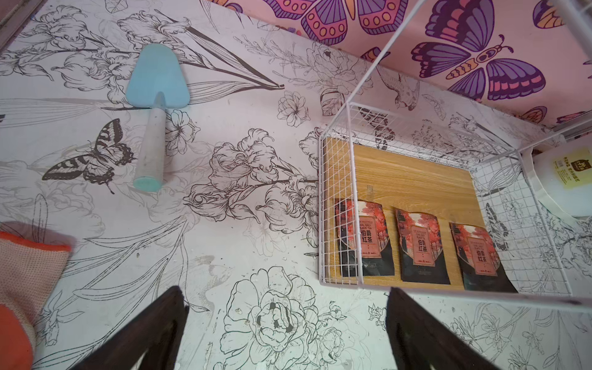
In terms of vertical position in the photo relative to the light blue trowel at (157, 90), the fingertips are further down.
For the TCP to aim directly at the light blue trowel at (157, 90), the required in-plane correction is 167 mm left and 65 mm up.
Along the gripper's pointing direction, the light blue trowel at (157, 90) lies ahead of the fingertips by 228 mm.
